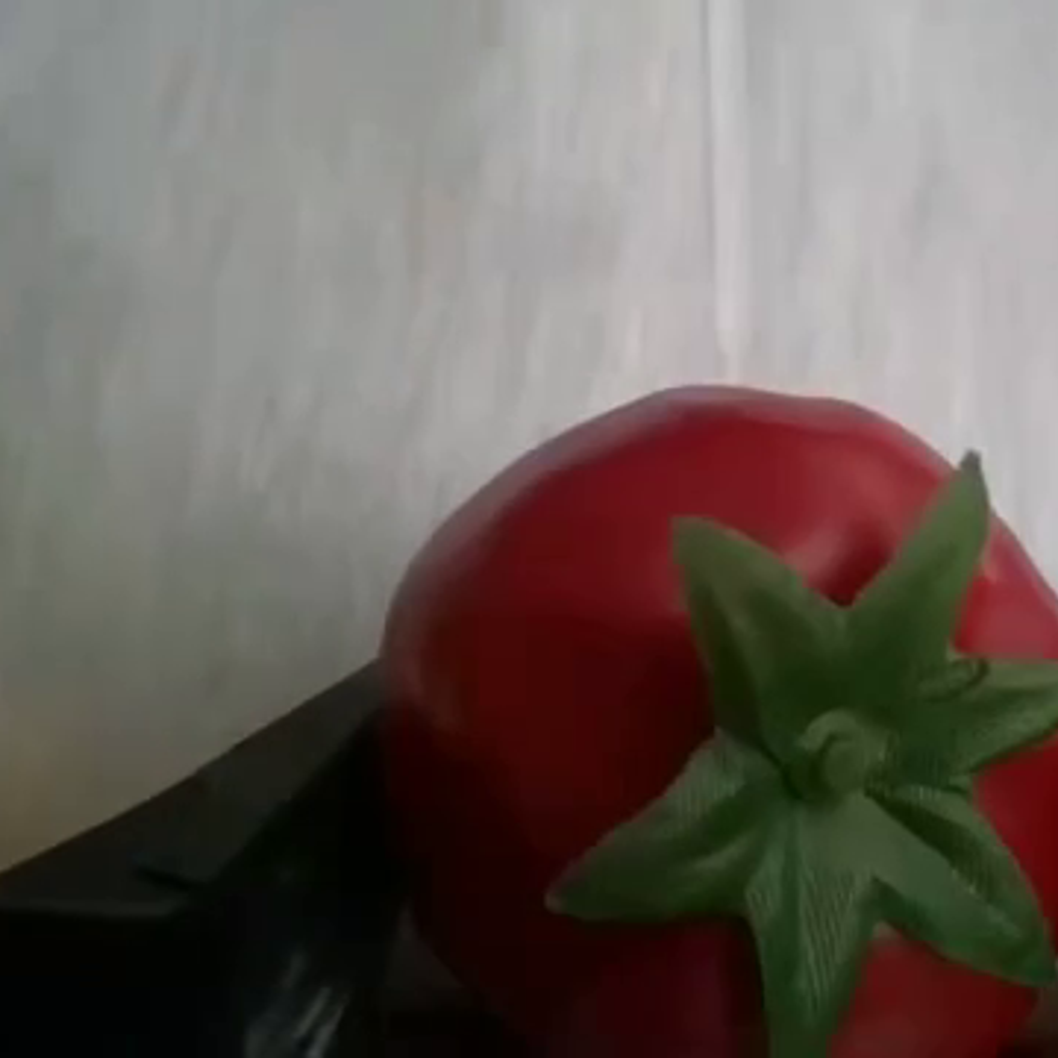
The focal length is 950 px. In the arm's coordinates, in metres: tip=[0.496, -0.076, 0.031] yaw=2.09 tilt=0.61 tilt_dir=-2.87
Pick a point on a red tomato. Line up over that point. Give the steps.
Red tomato: pixel (745, 739)
Going straight down, the gripper lands at: (720, 698)
Offset right in the image ≈ -0.009 m (as if seen from straight overhead; perspective puts the point's pixel right of the landing spot)
Offset up in the image ≈ -0.005 m
Image right, in the arm's axes = (cos(yaw), sin(yaw)) = (cos(2.09), sin(2.09)) = (-0.496, 0.868)
Image up, in the arm's axes = (-sin(yaw), cos(yaw)) = (-0.868, -0.496)
Move = offset right × image right + offset up × image up = -0.009 × (-0.496, 0.868) + (-0.005) × (-0.868, -0.496) = (0.009, -0.005) m
Target = tip + move = (0.496, -0.076) + (0.009, -0.005) = (0.505, -0.081) m
Length of the move = √(0.009² + (-0.005)²) = 0.010 m
Lined up already (within 0.02 m)? 0.010 < 0.02, so yes
